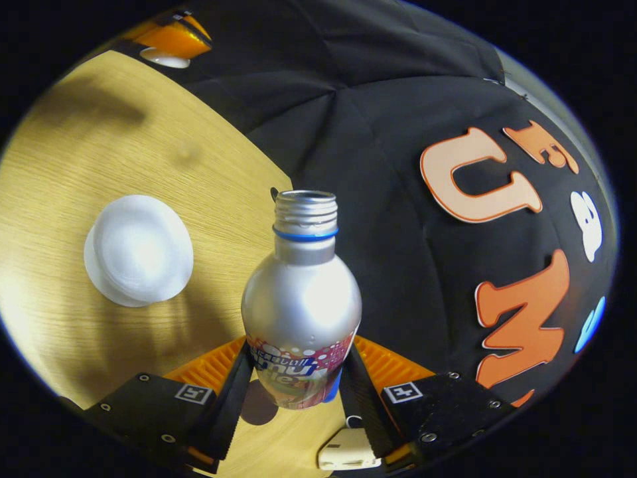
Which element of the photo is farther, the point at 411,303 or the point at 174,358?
the point at 411,303

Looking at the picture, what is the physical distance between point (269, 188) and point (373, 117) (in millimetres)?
444

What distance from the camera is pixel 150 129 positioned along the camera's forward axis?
20.4 cm

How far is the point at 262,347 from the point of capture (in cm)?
8.9

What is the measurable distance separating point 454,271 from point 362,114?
1.978ft

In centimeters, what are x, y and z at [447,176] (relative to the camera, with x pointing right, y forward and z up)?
(34.0, 45.9, 18.4)

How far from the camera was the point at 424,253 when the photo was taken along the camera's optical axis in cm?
44.9

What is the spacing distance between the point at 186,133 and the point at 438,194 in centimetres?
57.0

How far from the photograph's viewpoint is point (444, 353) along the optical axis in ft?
1.182

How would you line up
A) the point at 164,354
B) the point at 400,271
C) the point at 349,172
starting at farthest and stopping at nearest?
1. the point at 349,172
2. the point at 400,271
3. the point at 164,354

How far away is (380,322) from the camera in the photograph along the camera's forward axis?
0.463 metres

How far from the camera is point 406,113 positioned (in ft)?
1.765

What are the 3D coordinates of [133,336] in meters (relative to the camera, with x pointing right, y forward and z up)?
(-0.166, 0.117, -0.101)

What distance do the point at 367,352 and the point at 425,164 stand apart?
552 millimetres

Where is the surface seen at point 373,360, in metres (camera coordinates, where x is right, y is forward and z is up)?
(0.034, 0.102, -0.079)

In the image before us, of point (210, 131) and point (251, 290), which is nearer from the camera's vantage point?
point (251, 290)

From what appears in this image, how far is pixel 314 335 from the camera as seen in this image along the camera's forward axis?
0.272ft

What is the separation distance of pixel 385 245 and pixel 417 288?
0.140 metres

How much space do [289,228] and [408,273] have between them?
44.9cm

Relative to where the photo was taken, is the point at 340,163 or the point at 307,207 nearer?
the point at 307,207

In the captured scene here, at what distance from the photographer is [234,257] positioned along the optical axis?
317mm

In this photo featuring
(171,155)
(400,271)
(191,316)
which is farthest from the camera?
(400,271)

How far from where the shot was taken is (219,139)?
0.391 m
